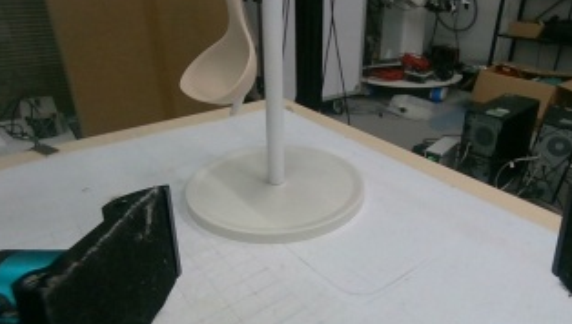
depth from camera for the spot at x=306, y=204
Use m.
Maybe 0.43 meters.
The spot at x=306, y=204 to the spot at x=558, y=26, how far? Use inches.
It comes to 113 inches.
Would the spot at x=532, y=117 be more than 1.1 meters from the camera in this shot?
yep
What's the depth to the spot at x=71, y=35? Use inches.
Close to 67 inches.
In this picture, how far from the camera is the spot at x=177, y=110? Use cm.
The spot at x=177, y=110 sits about 200 centimeters away.
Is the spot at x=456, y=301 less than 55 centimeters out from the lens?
yep
